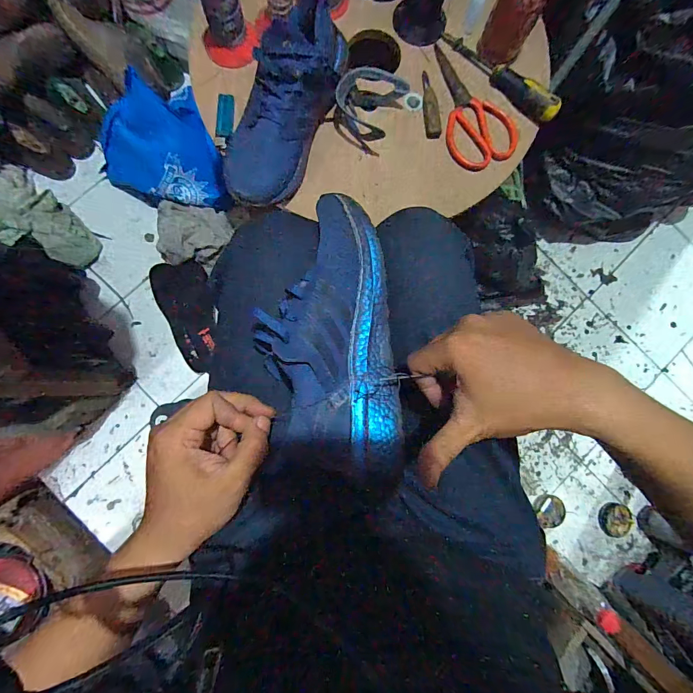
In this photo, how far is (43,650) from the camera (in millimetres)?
252

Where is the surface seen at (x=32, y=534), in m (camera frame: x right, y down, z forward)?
(-0.637, 0.382, 0.751)

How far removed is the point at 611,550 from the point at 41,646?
1.04 m

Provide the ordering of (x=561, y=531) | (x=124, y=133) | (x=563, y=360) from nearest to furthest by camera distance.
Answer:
(x=563, y=360)
(x=124, y=133)
(x=561, y=531)

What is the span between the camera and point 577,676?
1.960 ft

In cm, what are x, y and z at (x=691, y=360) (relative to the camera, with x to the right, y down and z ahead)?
(85.2, 3.5, 91.4)

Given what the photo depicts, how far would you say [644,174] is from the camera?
2.442 feet

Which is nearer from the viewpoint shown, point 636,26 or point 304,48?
point 304,48

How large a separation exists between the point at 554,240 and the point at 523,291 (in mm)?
167

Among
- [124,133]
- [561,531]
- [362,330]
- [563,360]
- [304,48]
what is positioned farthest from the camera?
[561,531]

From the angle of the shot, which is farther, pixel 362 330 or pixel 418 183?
pixel 418 183

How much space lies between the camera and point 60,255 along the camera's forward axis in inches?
30.52

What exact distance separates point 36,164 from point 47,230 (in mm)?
200

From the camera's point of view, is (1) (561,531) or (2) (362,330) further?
(1) (561,531)

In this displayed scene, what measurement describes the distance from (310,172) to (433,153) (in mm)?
188

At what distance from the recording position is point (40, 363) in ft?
2.08

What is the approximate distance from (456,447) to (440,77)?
565mm

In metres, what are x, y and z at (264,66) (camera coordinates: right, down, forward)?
(-0.100, -0.342, 0.451)

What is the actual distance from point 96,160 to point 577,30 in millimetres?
1031

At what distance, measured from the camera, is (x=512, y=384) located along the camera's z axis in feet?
0.83

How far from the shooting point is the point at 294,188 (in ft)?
1.72

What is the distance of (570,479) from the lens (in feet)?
2.82

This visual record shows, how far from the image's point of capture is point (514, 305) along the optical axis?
884 mm
